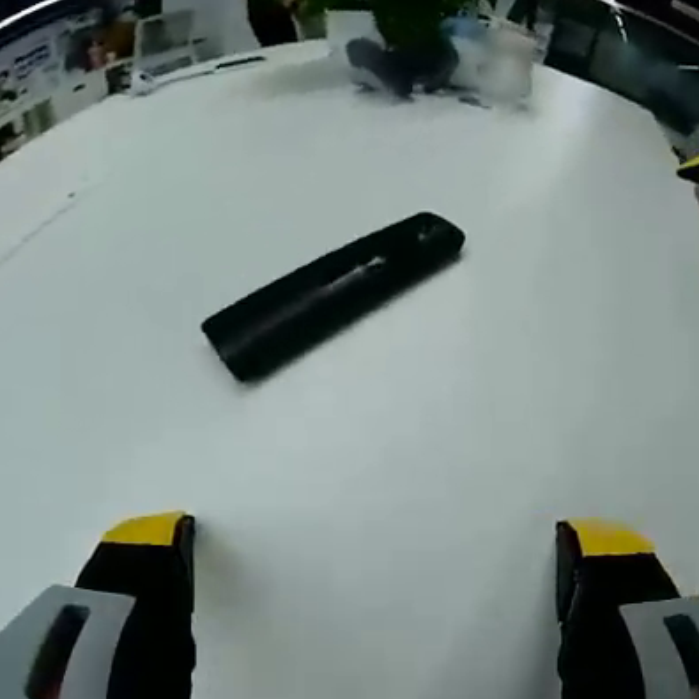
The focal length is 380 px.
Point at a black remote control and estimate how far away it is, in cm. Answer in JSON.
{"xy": [331, 292], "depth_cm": 17.9}
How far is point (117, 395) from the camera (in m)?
0.147
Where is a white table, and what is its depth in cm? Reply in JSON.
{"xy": [503, 411], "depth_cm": 15.9}
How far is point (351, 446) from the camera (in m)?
0.145
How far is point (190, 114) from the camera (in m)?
0.398
